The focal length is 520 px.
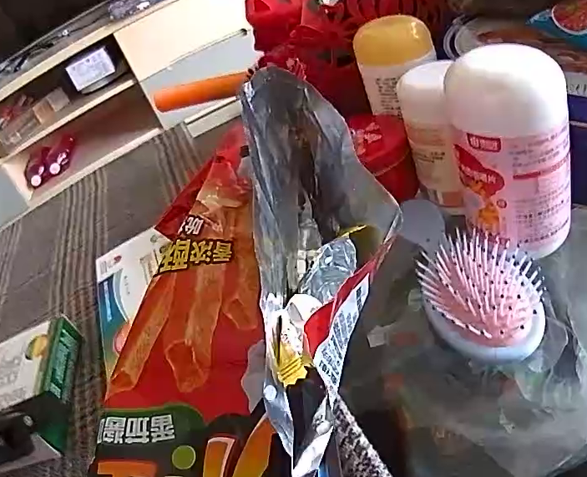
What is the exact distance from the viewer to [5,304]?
0.416 m

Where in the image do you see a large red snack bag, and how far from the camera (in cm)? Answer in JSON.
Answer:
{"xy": [189, 346], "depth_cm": 15.1}

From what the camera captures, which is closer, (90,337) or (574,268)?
(574,268)

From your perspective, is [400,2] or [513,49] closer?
[513,49]

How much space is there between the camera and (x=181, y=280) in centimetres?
16.9

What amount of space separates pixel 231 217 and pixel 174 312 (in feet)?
0.126

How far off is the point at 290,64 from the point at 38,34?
165.4cm

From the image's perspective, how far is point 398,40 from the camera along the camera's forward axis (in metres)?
0.303

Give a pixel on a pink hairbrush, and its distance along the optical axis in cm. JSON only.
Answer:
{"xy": [480, 296], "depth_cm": 22.2}

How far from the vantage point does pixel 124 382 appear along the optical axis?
0.496ft

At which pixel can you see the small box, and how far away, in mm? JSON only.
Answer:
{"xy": [34, 362], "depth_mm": 286}

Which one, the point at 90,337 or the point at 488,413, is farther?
the point at 90,337

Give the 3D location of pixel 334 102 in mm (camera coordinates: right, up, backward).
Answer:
(30, 102, -374)

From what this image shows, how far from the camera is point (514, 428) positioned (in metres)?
0.189

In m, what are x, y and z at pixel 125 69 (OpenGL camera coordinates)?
(-0.516, 0.541, -1.487)

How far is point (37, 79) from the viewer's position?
148.0 centimetres

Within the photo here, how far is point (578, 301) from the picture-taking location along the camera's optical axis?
22.8cm

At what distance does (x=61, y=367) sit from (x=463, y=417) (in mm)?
239

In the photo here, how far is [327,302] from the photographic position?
11.4cm

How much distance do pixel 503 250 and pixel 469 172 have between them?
0.132 feet
